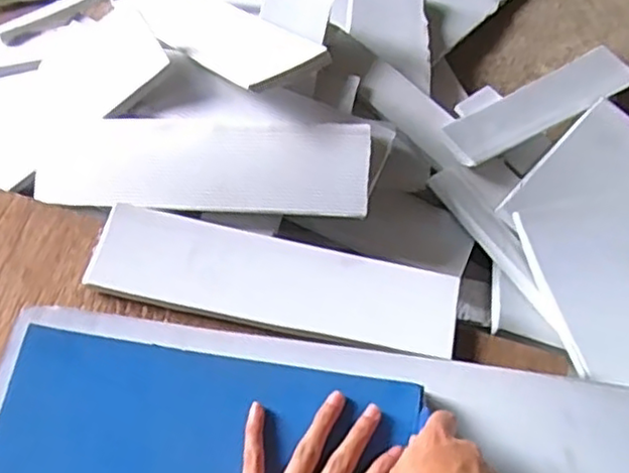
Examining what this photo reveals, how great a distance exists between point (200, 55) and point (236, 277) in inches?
8.47

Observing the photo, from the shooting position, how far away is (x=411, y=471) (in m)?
0.385

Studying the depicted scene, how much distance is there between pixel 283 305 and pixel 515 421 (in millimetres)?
190

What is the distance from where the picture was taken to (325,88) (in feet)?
2.116

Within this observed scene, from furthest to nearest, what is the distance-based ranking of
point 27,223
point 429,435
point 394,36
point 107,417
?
point 394,36 → point 27,223 → point 107,417 → point 429,435

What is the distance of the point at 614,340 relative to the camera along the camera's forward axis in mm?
595

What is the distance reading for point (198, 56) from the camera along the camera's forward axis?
61.3 centimetres

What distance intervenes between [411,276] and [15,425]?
0.996ft

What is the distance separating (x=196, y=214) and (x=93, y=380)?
0.164 metres

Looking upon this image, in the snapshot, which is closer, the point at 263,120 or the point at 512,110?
the point at 263,120

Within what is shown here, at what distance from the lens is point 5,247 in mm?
550

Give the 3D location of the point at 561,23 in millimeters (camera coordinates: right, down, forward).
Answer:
(296, -254, 819)

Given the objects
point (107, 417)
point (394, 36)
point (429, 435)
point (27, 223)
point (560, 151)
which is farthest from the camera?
point (394, 36)

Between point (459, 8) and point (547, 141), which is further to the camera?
point (459, 8)

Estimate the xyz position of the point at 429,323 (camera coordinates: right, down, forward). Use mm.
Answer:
(88, 66, 519)

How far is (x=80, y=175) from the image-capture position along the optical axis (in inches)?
23.34

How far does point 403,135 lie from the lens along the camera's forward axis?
64.2 centimetres

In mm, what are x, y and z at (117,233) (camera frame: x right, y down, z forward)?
(-158, -2, 544)

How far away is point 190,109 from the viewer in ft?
1.968

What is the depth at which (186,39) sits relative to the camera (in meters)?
0.650

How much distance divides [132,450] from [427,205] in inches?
13.22

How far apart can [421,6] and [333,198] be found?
0.313 metres

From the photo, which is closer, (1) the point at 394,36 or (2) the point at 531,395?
(2) the point at 531,395
